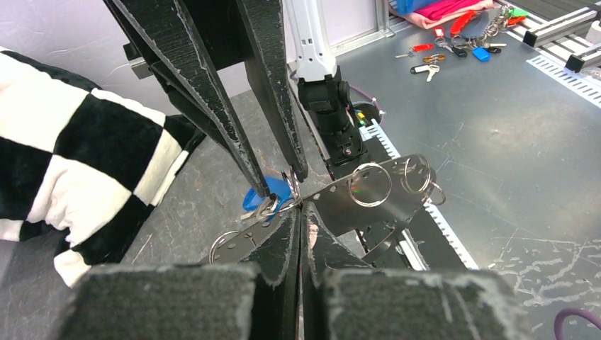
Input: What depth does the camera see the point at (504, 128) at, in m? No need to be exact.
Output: 0.54 m.
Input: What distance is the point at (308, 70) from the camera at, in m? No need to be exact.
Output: 0.50 m.
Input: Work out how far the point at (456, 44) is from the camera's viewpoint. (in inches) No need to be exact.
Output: 28 in.
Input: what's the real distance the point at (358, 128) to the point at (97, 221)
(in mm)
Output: 508 mm.
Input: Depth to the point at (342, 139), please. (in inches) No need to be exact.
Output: 24 in.
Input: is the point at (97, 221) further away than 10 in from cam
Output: Yes.
